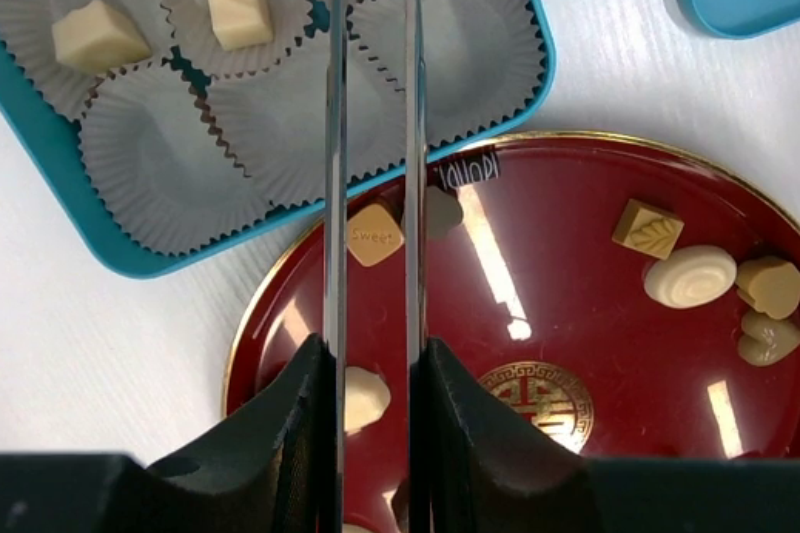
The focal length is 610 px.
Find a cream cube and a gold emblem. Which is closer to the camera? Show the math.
Cream cube: at (97, 40), depth ≈ 22.9 cm
Gold emblem: at (543, 392), depth ≈ 30.8 cm
Compare the depths: 22.9 < 30.8
Closer to the camera: cream cube
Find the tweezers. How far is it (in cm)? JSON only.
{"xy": [336, 157], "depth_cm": 14.5}
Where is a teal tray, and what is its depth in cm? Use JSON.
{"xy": [50, 137], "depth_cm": 23.0}
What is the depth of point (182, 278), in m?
0.29
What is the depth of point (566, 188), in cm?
26.8
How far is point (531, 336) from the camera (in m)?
0.30
